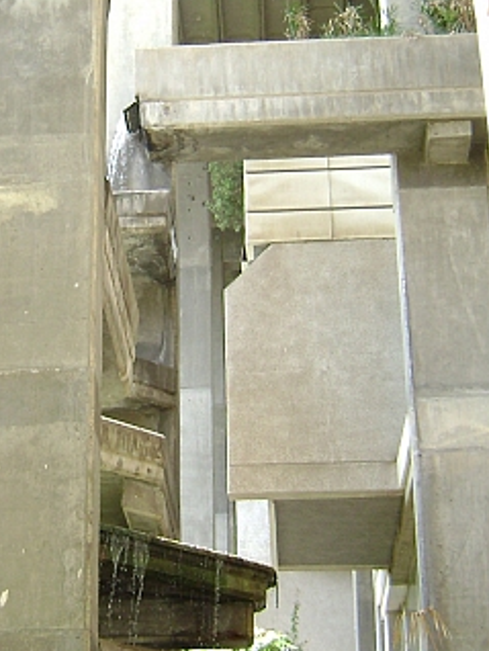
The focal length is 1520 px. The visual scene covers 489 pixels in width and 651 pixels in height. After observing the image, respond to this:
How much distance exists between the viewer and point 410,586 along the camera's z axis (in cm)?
1723

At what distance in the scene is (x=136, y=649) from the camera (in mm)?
7497

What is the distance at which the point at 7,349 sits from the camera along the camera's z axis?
7.39 metres

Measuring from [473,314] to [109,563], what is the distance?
5431 mm

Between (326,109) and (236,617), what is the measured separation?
4602 millimetres

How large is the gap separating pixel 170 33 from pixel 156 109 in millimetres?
1986

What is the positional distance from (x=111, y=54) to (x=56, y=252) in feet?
20.1

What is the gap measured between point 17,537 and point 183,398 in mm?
17710

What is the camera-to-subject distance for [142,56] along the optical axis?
1213 centimetres

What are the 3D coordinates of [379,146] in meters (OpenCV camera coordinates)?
(1.09, -1.45, 12.71)

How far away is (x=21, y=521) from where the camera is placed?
7008 millimetres

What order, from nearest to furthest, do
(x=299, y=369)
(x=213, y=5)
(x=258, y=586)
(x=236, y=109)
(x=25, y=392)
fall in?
(x=25, y=392) < (x=258, y=586) < (x=236, y=109) < (x=299, y=369) < (x=213, y=5)

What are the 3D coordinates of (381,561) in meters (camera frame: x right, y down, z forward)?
(1.55, 2.67, 17.14)

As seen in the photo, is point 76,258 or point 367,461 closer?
point 76,258

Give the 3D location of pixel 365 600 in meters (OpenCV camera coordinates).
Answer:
(1.77, 4.01, 22.10)

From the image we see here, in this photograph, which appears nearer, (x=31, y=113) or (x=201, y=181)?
(x=31, y=113)

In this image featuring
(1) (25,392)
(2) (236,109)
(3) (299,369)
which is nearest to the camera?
(1) (25,392)

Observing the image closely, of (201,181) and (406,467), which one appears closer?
(406,467)

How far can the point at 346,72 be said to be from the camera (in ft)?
40.2

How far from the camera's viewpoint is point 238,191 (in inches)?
822

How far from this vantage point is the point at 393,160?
13.1 meters

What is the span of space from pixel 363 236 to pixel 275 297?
1.49m

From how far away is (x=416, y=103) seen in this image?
12.2 m
